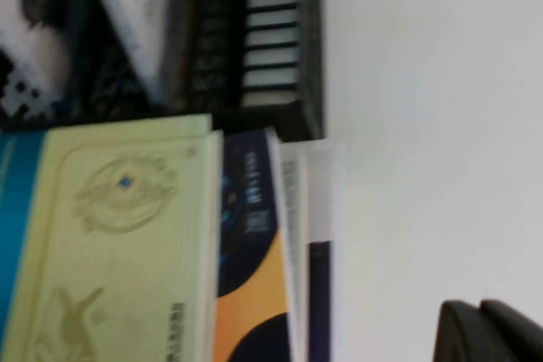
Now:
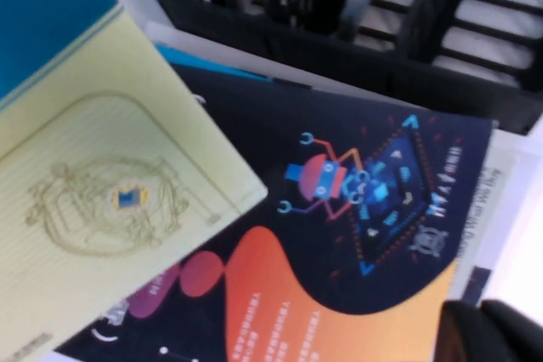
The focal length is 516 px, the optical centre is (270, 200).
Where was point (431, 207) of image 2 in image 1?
[249, 198]
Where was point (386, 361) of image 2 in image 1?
[255, 323]
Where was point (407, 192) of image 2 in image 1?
[231, 194]
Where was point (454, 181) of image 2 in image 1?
[258, 173]
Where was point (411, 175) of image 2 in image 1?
[229, 182]
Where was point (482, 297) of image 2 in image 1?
[329, 260]
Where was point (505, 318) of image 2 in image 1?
on the gripper
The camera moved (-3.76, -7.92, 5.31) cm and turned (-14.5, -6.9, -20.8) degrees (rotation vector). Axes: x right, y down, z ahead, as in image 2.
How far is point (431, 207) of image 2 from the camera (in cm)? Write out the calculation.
Match in image 1: (249, 198)
Lens distortion: small
With the camera's turn undone = (249, 198) rotated by (14.5, 6.9, 20.8) degrees = (337, 71)
Parallax in y = 71 - 207 = -136 px
Pixels from centre = 71 - 200 = -129 px
Depth = (focal length · move down - pixels from centre · move ahead) / parallax = (516 · (-7.92) - (-129) · 5.31) / (-136) = (-4086.72 - (-684.99)) / (-136) = -3401.73 / (-136) = 25.0 cm
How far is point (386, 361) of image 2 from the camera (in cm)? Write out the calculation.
Match in image 1: (255, 323)
Lens distortion: small
With the camera's turn undone = (255, 323) rotated by (14.5, 6.9, 20.8) degrees = (297, 191)
Parallax in y = 191 - 361 = -170 px
Pixels from centre = 191 - 200 = -9 px
Depth = (focal length · move down - pixels from centre · move ahead) / parallax = (516 · (-7.92) - (-9) · 5.31) / (-170) = (-4086.72 - (-47.79)) / (-170) = -4038.93 / (-170) = 23.8 cm
